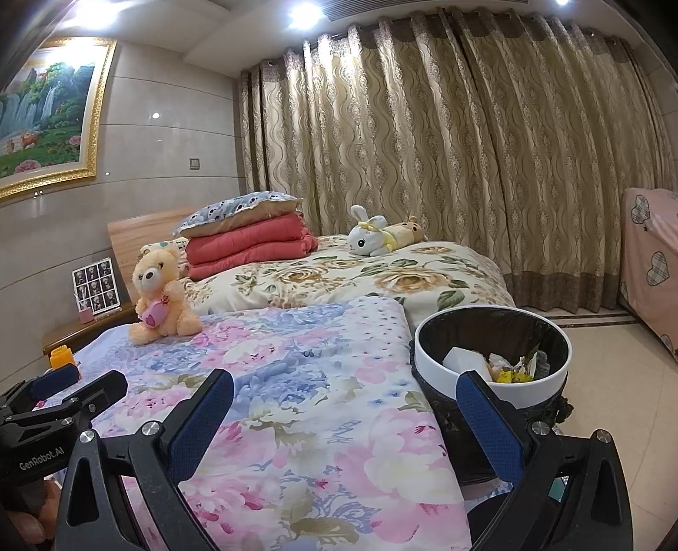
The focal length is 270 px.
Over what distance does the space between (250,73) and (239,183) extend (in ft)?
3.53

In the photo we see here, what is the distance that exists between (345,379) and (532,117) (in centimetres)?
179.5

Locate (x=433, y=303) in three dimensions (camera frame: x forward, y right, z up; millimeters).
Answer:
(541, 202, -58)

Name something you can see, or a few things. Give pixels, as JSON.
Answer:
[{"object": "trash bin", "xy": [492, 365]}]

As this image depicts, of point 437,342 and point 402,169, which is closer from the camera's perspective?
point 437,342

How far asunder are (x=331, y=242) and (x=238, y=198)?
0.56m

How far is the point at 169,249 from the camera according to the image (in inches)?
21.28

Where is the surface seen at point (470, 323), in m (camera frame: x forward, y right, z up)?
(0.357, 0.195, -0.069)

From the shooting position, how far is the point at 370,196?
1703 millimetres

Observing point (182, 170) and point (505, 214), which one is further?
point (182, 170)

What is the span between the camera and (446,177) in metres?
1.49

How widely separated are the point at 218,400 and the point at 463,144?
5.680ft

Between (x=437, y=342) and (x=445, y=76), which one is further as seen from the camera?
(x=445, y=76)

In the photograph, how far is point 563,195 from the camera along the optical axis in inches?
45.45

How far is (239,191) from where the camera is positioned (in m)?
2.08

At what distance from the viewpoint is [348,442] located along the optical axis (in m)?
0.20

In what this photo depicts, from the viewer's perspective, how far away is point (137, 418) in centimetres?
23.0

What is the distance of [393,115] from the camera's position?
1.51 m
